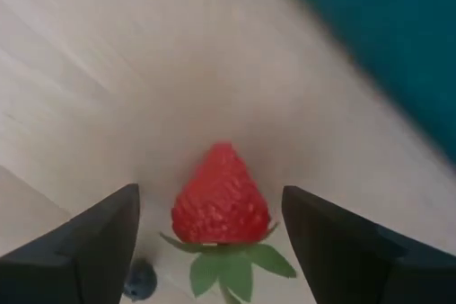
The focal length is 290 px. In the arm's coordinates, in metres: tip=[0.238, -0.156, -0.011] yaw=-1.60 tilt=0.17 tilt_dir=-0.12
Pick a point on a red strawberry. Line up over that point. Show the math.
Red strawberry: pixel (221, 216)
Where the gripper would land: (215, 203)
Error right in the picture ≈ 0.000 m
Error up in the picture ≈ 0.002 m
Picture right, in the arm's axes = (cos(yaw), sin(yaw)) = (cos(-1.60), sin(-1.60)) = (-0.029, -1.000)
Picture up, in the arm's axes = (-sin(yaw), cos(yaw)) = (1.000, -0.029)
Move = error right · picture right + error up · picture up = 0.000 · (-0.029, -1.000) + 0.002 · (1.000, -0.029) = (0.002, 0.000) m
Target = tip + move = (0.238, -0.156) + (0.002, 0.000) = (0.240, -0.156) m
Length of the move = √(0.002² + 0.000²) = 0.002 m
Lined up already (within 0.02 m)? 0.002 < 0.02, so yes
